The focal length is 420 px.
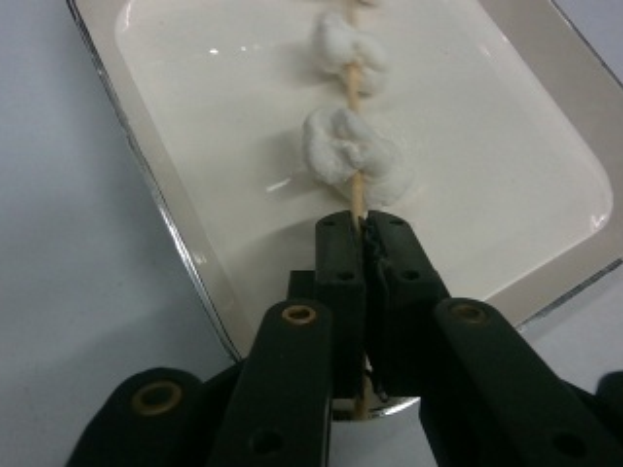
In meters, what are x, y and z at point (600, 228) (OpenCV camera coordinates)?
(0.095, -0.002, 0.136)

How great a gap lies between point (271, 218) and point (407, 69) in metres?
0.076

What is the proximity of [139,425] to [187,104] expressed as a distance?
0.098 meters

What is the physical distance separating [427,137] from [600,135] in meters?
0.063

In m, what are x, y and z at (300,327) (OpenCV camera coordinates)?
(-0.002, 0.015, 0.067)

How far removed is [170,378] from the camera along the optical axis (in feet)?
0.200

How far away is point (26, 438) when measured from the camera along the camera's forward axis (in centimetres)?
9.0

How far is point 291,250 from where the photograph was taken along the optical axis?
0.115m

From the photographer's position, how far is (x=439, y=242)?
124 mm

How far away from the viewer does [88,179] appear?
0.113 m

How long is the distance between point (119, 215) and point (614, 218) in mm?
152

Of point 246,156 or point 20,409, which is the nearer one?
point 20,409

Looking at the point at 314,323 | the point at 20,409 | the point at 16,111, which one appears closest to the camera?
the point at 314,323

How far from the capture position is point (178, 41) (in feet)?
0.438

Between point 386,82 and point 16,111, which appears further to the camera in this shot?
point 386,82

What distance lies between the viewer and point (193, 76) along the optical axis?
130 mm

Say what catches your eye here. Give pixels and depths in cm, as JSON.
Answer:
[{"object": "thin wooden skewer", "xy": [355, 199], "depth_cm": 10.2}]

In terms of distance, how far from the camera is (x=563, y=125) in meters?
0.149
